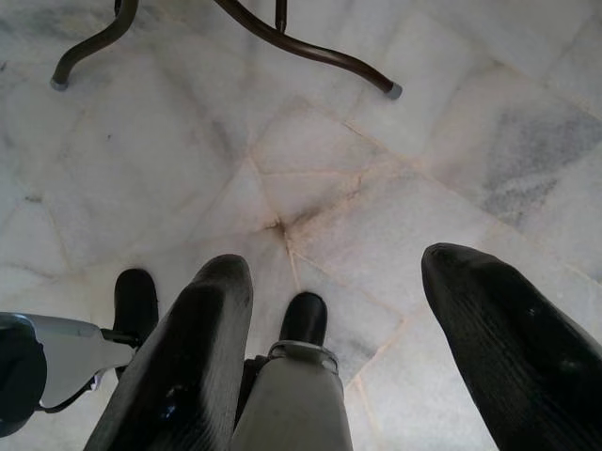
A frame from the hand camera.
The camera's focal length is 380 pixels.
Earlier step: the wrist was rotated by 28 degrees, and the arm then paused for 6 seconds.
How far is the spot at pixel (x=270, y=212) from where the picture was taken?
approx. 0.650 meters
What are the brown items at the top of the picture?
They appear to be the curved legs of a piece of furniture.
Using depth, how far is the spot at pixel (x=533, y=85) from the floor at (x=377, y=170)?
approx. 0.309 meters
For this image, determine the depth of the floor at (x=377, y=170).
approx. 0.649 meters
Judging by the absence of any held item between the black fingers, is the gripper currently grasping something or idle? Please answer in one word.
Idle.
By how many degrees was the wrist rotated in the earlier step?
The wrist was rotated by 28 degrees.
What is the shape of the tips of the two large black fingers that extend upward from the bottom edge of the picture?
The tips are rounded.
